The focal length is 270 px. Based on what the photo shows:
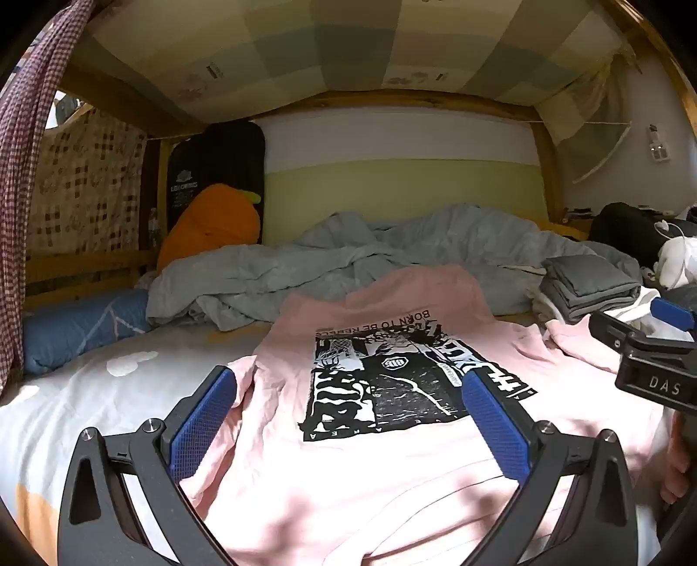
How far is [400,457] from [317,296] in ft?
1.651

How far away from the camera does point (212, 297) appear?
0.625 metres

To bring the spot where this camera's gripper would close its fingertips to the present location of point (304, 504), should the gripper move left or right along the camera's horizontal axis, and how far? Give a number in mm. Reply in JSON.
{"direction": "left", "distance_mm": 28}

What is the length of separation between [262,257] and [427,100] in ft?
3.437

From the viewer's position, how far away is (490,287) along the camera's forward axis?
1.772 ft

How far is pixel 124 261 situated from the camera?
2.703ft

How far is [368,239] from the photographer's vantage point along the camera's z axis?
0.945m

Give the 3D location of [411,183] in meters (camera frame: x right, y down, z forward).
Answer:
(0.283, -0.473, 1.094)

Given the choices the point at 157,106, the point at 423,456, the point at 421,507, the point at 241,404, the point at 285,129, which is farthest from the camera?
the point at 285,129

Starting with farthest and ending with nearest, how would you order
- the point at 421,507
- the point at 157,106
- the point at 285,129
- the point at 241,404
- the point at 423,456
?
1. the point at 285,129
2. the point at 157,106
3. the point at 241,404
4. the point at 423,456
5. the point at 421,507

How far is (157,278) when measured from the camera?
0.649m

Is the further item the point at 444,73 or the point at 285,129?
the point at 285,129

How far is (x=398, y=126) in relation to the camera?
1.059 metres

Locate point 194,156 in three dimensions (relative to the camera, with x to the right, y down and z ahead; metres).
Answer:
(-0.718, -0.637, 1.003)

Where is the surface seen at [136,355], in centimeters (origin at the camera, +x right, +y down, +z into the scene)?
(-41.5, 12.6, 39.6)

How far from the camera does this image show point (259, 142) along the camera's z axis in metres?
1.034

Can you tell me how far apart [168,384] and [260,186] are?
100.0cm

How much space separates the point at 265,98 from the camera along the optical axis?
84.9 centimetres

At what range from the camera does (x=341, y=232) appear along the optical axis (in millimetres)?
965

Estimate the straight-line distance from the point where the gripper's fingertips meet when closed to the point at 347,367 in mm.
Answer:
247

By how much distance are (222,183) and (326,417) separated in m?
1.122

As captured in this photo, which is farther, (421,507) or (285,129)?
(285,129)

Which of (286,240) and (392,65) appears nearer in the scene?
(392,65)

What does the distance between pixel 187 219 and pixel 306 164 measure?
56.6 cm

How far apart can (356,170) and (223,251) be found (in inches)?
26.39

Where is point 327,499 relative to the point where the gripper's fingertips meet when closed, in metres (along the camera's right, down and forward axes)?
(-0.013, 0.105, 0.009)

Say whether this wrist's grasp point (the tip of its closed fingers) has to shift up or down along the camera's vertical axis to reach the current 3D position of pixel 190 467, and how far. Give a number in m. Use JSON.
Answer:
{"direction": "down", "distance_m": 0.021}
